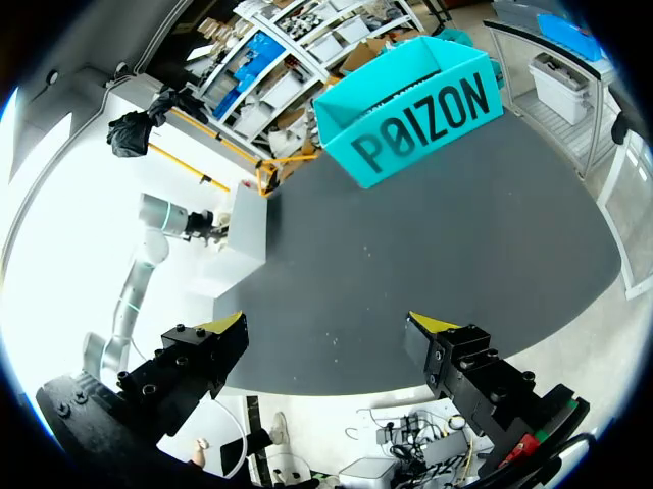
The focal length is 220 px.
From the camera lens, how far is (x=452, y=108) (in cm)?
30.2

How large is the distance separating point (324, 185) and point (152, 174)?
1.91 metres

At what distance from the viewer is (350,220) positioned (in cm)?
48.0

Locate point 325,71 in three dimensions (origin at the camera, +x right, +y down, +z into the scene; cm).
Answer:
(-2.1, -164.9, 160.5)

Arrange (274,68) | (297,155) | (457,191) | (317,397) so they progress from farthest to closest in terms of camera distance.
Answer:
(297,155)
(274,68)
(317,397)
(457,191)

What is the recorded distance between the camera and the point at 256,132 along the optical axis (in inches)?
84.39

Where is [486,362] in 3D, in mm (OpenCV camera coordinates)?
(63, 48, 58)

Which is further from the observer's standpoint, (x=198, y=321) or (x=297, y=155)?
(x=297, y=155)

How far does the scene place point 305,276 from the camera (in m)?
0.51

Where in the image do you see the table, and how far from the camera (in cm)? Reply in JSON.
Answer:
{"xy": [429, 246], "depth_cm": 33.8}

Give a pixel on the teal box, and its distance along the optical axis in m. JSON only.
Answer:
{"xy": [418, 102], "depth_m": 0.300}

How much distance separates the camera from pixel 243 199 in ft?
2.29

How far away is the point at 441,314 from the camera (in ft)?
0.93

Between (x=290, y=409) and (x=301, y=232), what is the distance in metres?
1.38

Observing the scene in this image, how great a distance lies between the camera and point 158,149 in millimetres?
1136

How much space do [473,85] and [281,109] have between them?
2147 mm

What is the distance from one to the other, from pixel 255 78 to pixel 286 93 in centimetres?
36.0

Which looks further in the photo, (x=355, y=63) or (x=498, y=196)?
(x=355, y=63)

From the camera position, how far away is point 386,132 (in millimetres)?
359
